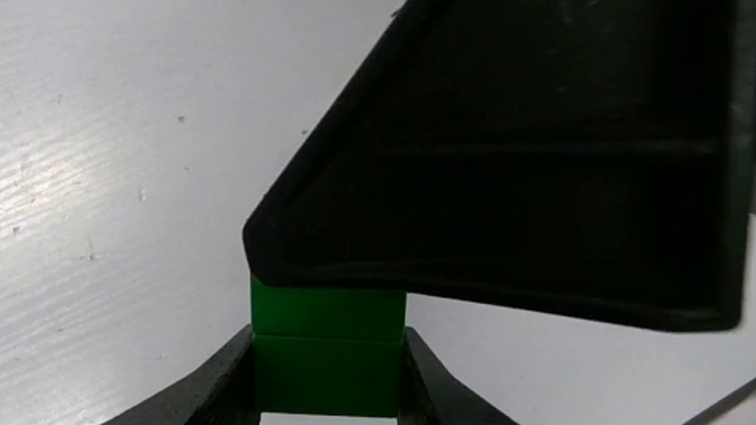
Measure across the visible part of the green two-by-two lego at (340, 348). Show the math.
Real span: about 3.1 cm
Opposite edges: (254, 343), (401, 352)
Apparent span = sqrt((401 - 254)^2 + (352 - 343)^2) = 147 px
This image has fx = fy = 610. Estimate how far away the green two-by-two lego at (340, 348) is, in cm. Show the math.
Depth = focal length * real span / apparent span = 610 * 3.1 / 147 = 12.9 cm
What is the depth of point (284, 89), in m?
0.294
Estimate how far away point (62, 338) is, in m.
0.276
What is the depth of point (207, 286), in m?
0.291
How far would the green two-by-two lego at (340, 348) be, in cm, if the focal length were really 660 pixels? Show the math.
Depth = focal length * real span / apparent span = 660 * 3.1 / 147 = 13.9 cm
